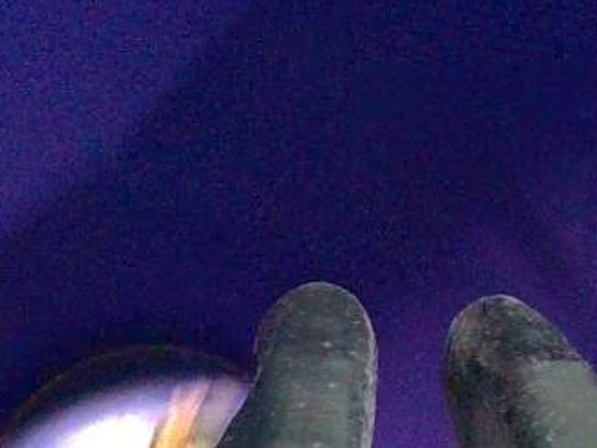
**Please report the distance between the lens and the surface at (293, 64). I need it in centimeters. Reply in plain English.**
From where the picture was taken, the surface at (293, 64) is about 23.9 centimeters away.

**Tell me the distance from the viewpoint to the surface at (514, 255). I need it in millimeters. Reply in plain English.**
The distance from the camera to the surface at (514, 255) is 243 millimeters.

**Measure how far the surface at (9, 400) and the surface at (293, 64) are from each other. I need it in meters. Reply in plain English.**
Between the surface at (9, 400) and the surface at (293, 64), the distance is 0.230 meters.

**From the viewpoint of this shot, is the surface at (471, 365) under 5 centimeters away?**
no

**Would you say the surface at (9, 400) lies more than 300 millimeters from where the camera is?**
yes

